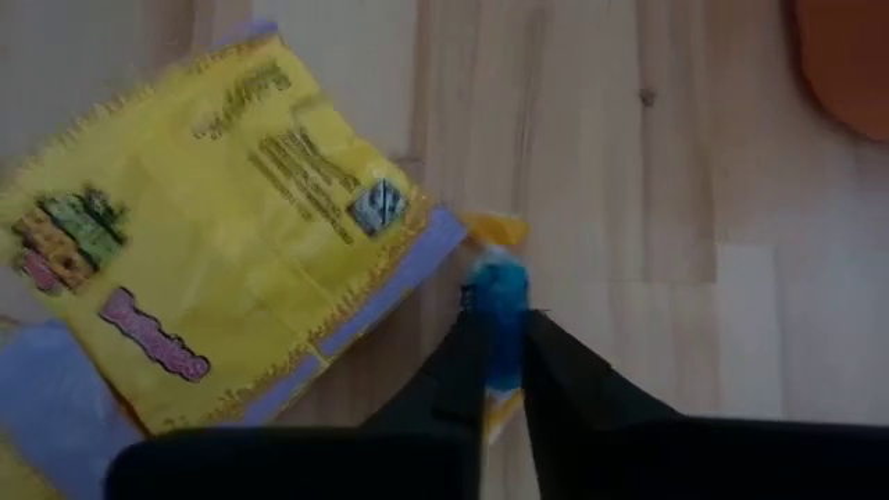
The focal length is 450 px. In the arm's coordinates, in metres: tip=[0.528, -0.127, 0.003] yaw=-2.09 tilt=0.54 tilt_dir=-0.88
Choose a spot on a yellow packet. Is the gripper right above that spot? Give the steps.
Yellow packet: at (209, 238)
Where the gripper would land: (480, 328)
Offset right in the picture ≈ -0.064 m
Offset up in the picture ≈ 0.019 m
Picture right, in the arm's axes = (cos(yaw), sin(yaw)) = (cos(-2.09), sin(-2.09)) = (-0.496, -0.868)
Picture up, in the arm's axes = (-sin(yaw), cos(yaw)) = (0.868, -0.496)
Move = offset right × picture right + offset up × picture up = -0.064 × (-0.496, -0.868) + 0.019 × (0.868, -0.496) = (0.048, 0.046) m
Goal = tip + move = (0.528, -0.127) + (0.048, 0.046) = (0.576, -0.081) m
Length of the move = √(0.048² + 0.046²) = 0.066 m
Lined up (within 0.02 m)? 0.066 ≥ 0.02, so no
